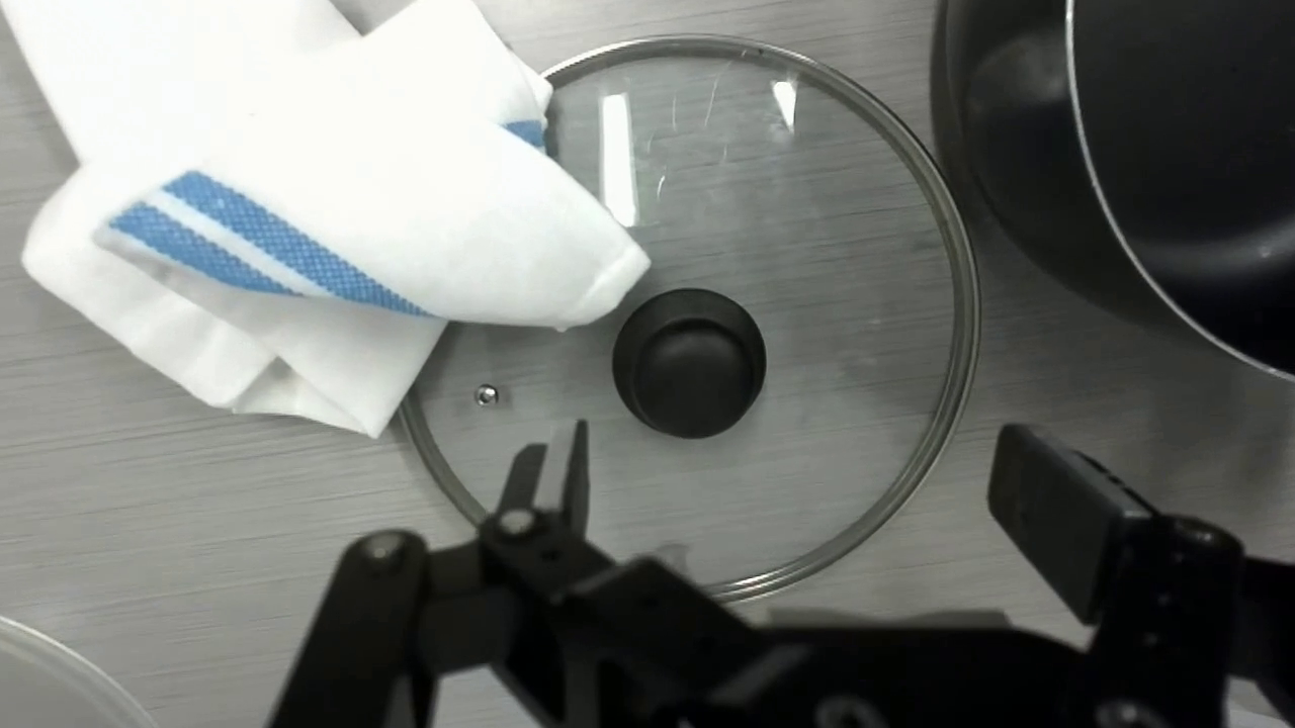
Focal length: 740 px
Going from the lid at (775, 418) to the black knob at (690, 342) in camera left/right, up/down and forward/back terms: 4.1 cm to the left, 3.1 cm up and 7.1 cm back.
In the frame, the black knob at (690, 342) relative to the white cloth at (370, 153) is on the right.
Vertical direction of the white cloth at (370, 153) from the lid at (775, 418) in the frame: up
